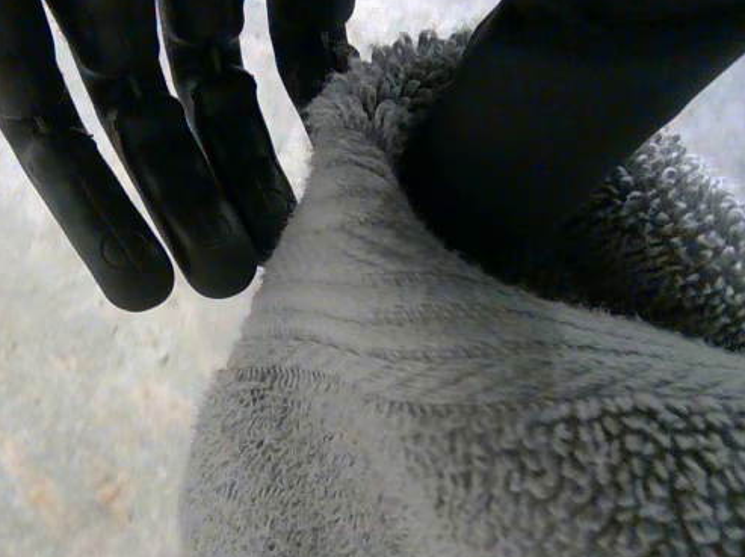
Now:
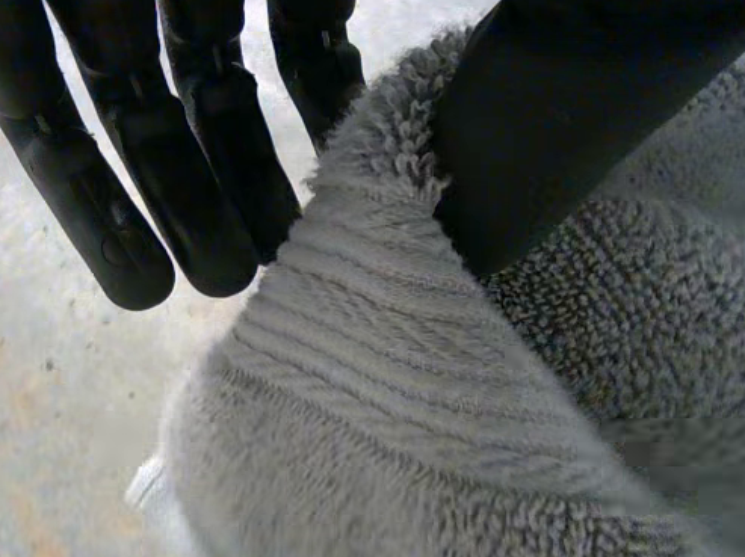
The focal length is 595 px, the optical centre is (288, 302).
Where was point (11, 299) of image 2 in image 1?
out of view
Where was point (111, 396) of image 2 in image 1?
out of view
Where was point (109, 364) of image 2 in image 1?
out of view
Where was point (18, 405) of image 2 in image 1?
out of view
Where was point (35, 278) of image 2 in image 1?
out of view
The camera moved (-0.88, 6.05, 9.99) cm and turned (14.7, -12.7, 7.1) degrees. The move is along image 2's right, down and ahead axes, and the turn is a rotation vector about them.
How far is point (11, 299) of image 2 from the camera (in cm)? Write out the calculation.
Same point in image 1: out of view, so can't triangulate
Estimated depth ~ 60.0 cm
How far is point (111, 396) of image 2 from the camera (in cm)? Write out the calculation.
Same point in image 1: out of view, so can't triangulate
Estimated depth ~ 54.7 cm
